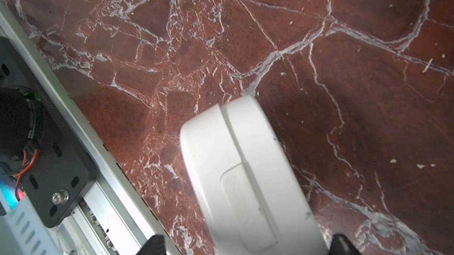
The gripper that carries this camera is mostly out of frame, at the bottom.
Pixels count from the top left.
Along the line the hand is pointing, how far ahead of the fingertips does the white rounded-square clock at (249, 178) lie? Answer: 1.4cm
How far left/right must the TCP travel to sit in line with the white rounded-square clock at (249, 178)? Answer: 0.1cm right
